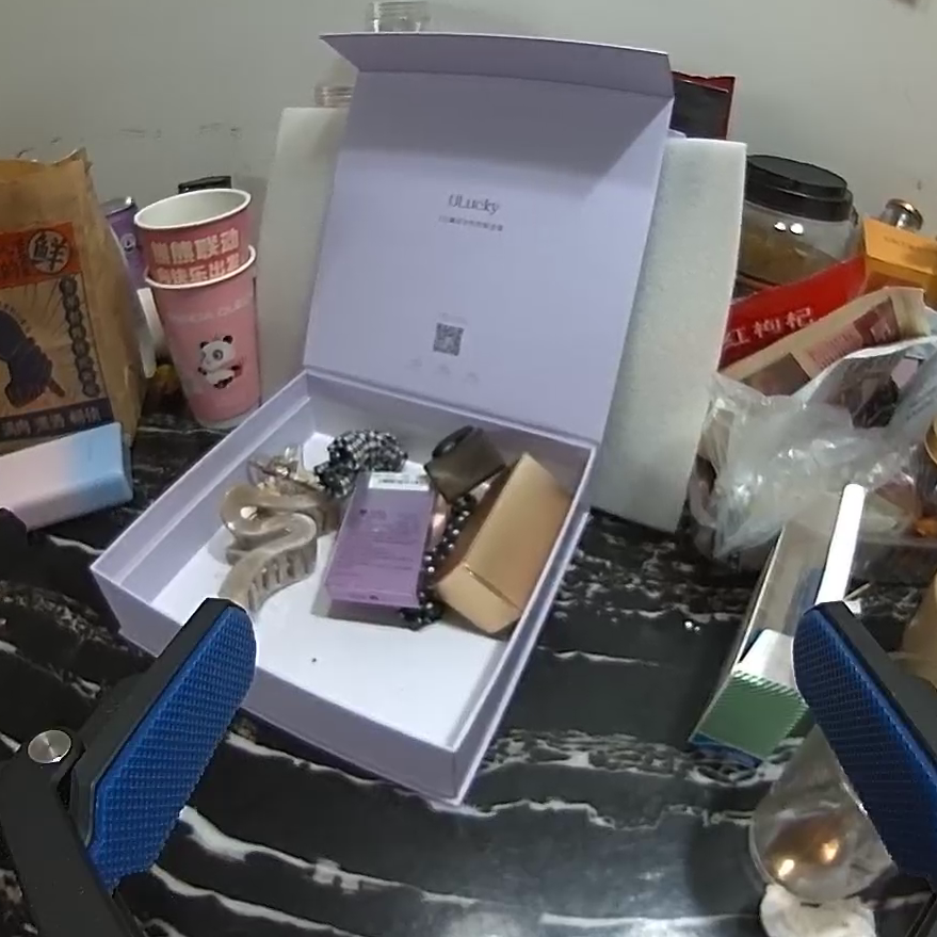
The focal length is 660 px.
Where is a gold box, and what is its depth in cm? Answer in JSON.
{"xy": [487, 580], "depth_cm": 33.1}
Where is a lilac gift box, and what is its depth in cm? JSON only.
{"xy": [494, 191], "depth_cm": 40.4}
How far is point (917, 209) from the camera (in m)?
0.592
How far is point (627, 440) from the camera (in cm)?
41.3
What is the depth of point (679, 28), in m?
0.525
